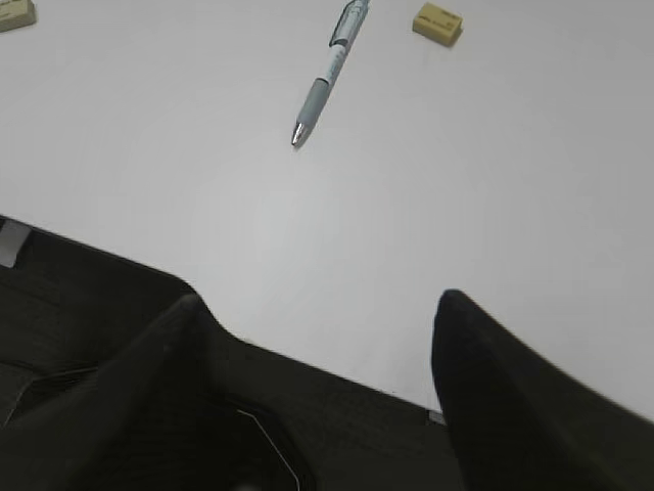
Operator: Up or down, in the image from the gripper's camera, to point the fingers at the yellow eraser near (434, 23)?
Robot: Up.
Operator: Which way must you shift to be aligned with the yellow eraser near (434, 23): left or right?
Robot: Right.
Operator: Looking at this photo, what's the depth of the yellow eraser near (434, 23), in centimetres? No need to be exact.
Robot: 37 cm.
